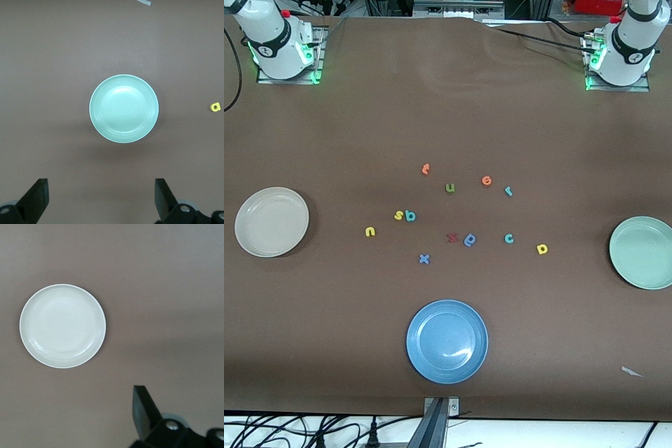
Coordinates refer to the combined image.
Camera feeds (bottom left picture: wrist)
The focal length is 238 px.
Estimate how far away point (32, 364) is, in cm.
58.5
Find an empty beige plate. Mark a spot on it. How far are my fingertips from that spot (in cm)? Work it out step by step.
Where the fingertips would meet: at (65, 390), depth ≈ 16.4 cm
Empty beige plate: at (62, 326), depth ≈ 56.5 cm
Ahead = object depth − fingertip depth = 56.5 − 16.4 = 40.1 cm
Right of the fingertips ≈ -3.3 cm
Down from the fingertips ≈ -0.7 cm
Straight-line distance = √(ahead² + right² + down²) = √(40.1² + (-3.3)² + (-0.7)²) = 40.2 cm
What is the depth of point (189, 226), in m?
0.537
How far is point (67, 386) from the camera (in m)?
0.591
